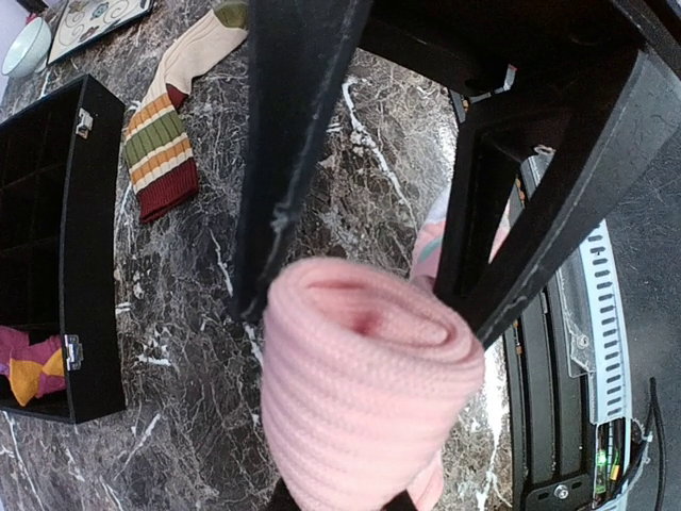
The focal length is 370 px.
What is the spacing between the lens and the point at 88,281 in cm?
29.3

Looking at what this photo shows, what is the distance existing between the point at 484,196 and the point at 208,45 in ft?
1.302

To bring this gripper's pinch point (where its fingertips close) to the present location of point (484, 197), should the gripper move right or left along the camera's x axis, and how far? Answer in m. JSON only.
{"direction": "right", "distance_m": 0.040}

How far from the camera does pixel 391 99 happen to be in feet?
1.067

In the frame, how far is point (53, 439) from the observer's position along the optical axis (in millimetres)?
316

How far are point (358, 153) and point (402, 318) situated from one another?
28.4cm

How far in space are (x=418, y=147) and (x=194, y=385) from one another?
0.979ft

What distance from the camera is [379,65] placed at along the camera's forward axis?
0.334 metres

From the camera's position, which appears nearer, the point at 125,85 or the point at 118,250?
the point at 118,250

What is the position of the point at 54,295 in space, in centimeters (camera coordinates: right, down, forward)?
(-29.9, 4.1, 31.4)

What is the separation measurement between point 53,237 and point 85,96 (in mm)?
149

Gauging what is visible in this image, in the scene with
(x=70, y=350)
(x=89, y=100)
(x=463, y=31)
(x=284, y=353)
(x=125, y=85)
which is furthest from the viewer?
(x=125, y=85)

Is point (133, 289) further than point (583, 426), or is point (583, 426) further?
point (133, 289)

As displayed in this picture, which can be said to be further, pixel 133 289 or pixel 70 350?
pixel 133 289

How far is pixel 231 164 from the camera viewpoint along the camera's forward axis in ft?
1.100

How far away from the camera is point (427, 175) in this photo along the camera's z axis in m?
0.309

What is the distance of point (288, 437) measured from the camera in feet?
0.171

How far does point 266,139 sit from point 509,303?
5.5cm

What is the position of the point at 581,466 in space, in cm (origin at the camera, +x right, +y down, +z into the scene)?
(23.5, 19.7, 24.8)

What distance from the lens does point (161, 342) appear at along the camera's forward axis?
0.316 metres

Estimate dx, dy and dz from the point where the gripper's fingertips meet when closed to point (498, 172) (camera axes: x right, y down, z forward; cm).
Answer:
(4.6, -7.9, 0.5)

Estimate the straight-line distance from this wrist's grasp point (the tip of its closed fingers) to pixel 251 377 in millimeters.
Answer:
226

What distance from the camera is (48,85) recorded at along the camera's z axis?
413 millimetres

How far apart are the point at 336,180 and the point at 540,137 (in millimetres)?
248

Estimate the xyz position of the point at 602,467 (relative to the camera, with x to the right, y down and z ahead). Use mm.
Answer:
(259, 201, 241)

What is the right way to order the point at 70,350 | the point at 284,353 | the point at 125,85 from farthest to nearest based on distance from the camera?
the point at 125,85
the point at 70,350
the point at 284,353

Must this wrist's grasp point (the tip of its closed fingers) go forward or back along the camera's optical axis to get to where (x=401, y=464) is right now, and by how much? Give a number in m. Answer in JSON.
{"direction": "back", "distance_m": 0.043}
